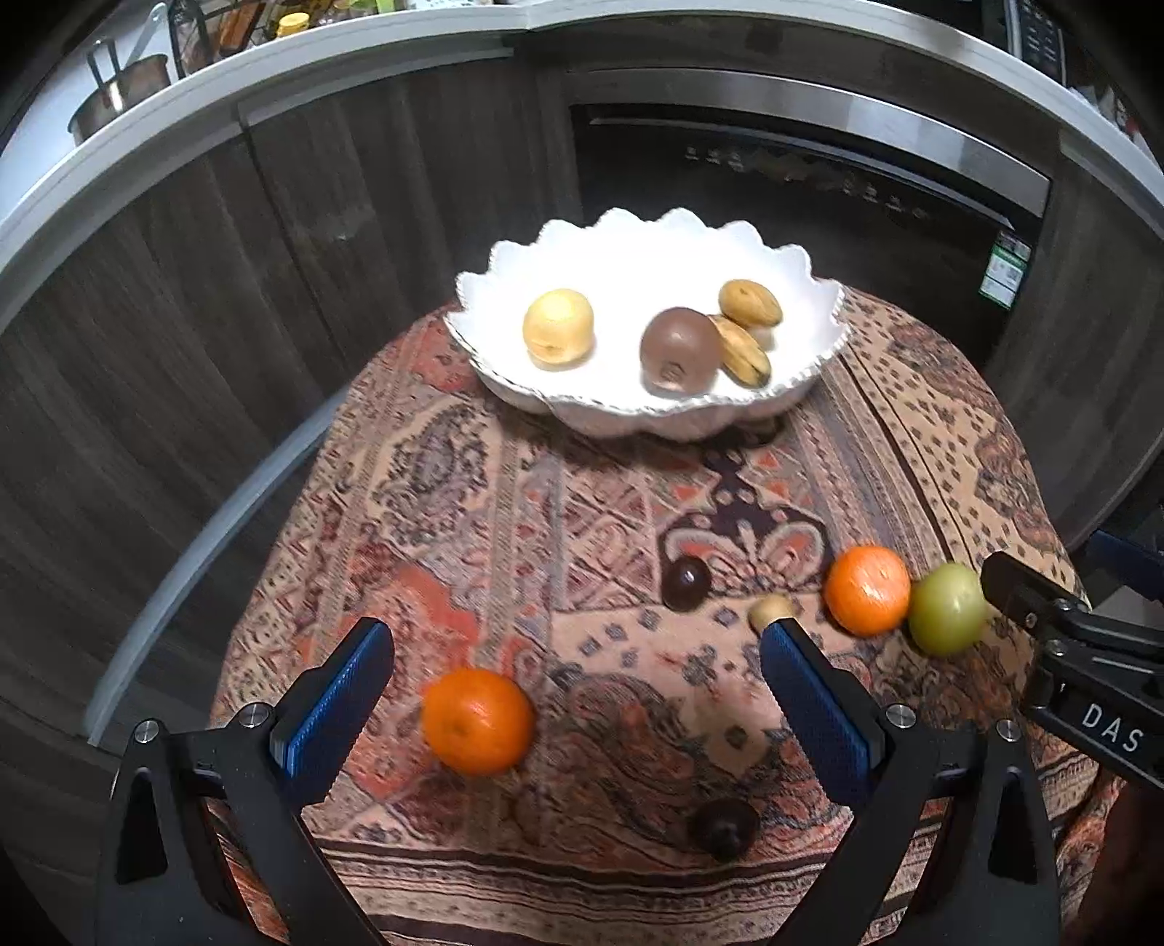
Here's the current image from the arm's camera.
Let's figure out how wide the dark round fruit located at (684, 586) is. I need it in m.
0.024
Between the small tan fruit located at (746, 300) and the white scalloped plate located at (636, 267), what's the distance? I need it in m.
0.128
Find the depth of the small banana located at (746, 359). I need it in m.
0.274
which of the dark round fruit located at (684, 586) and the small tan fruit located at (746, 300) does the camera see from farther away
small tan fruit
